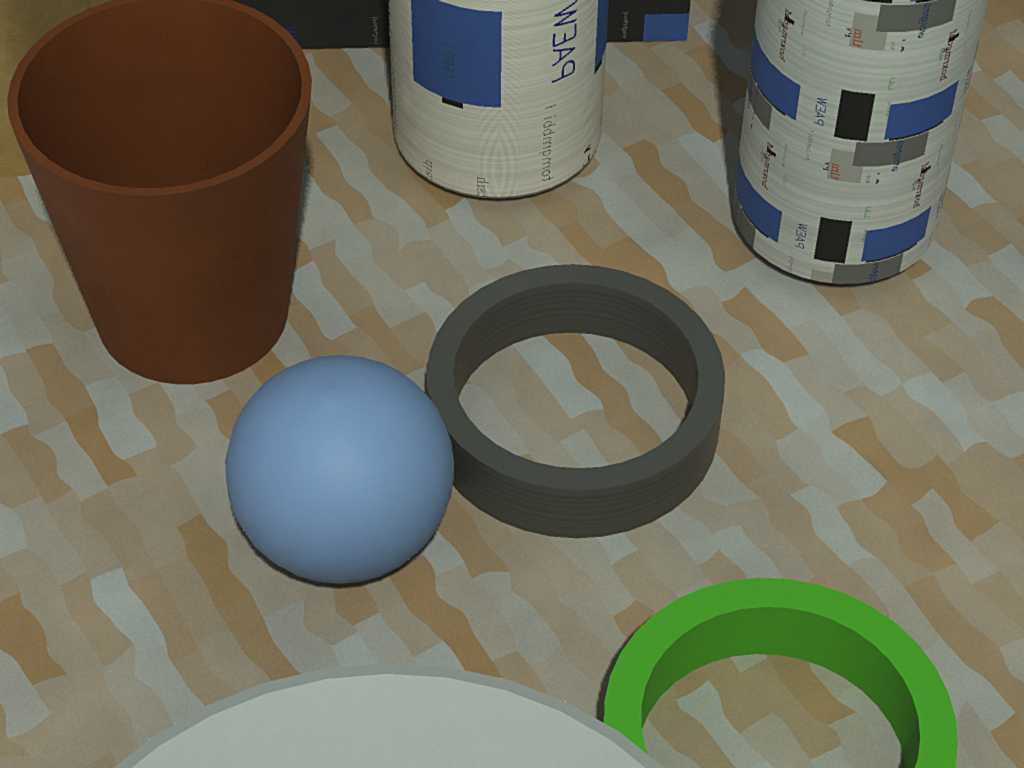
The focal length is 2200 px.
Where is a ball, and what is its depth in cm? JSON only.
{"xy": [339, 469], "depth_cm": 61.1}
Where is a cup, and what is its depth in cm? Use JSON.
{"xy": [162, 126], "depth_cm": 71.3}
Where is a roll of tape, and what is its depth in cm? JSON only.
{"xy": [584, 312], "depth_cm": 71.7}
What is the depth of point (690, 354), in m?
0.692
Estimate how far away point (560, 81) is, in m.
0.728
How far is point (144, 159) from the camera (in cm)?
71.8
